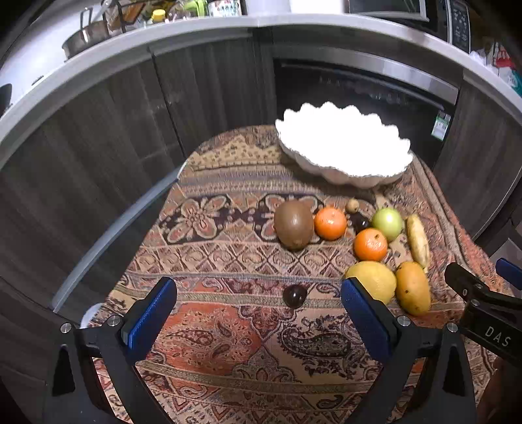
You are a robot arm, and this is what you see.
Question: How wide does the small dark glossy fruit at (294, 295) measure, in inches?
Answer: Looks like 1.1 in.

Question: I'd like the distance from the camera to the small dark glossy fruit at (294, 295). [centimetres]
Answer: 21.0 cm or so.

